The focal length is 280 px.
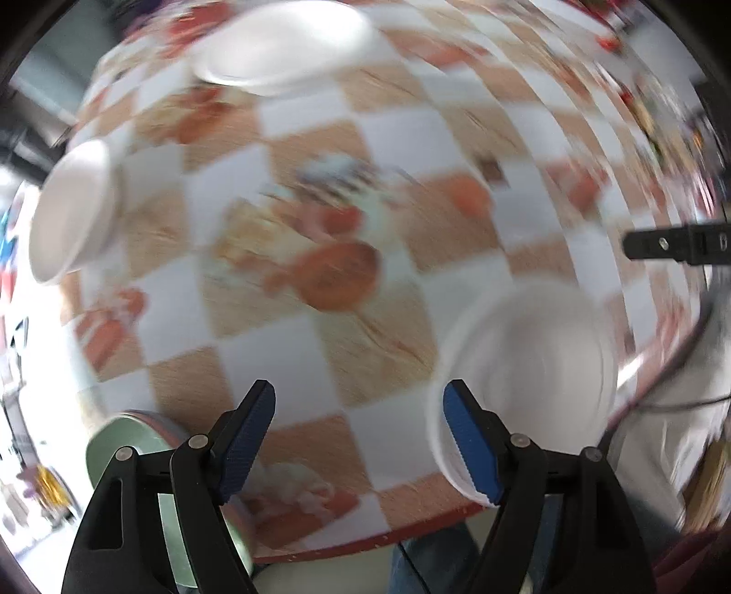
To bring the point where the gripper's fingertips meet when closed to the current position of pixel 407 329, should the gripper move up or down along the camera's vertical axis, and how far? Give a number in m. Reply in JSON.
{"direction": "up", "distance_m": 0.026}

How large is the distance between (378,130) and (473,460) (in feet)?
0.609

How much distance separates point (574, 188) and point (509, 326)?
14.2cm

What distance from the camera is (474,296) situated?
157 mm

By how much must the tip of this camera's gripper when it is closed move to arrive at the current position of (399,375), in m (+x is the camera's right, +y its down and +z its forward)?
(0.022, 0.000, 0.022)

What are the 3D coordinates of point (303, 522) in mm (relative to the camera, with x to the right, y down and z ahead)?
(-37, 139, 146)

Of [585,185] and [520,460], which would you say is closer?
[520,460]

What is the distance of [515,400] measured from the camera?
0.157m

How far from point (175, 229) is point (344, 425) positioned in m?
0.160

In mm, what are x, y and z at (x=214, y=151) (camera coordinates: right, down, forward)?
(-98, -109, 149)

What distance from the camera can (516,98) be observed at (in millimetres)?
165

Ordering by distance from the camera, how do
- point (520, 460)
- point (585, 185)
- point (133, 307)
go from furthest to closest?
point (585, 185) → point (133, 307) → point (520, 460)

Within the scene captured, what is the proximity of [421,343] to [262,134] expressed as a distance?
0.167m

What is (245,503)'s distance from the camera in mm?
143

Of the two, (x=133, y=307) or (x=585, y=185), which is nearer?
(x=133, y=307)

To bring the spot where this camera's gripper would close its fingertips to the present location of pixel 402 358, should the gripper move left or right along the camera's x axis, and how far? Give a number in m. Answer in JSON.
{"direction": "right", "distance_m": 0.023}

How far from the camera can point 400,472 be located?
15.0cm

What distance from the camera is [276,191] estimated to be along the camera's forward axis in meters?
0.151

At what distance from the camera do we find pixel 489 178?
0.528 ft

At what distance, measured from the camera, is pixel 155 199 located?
14.6cm

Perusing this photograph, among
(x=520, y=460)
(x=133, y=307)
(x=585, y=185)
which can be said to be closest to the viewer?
(x=520, y=460)

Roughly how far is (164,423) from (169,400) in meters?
0.016

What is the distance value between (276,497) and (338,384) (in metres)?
0.089

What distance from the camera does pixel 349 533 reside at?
147 millimetres

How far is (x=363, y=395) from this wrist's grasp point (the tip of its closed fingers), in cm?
2.3

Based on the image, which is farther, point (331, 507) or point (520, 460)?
point (331, 507)

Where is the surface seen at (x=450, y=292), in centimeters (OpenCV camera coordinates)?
(5.2, -1.2, 15.6)
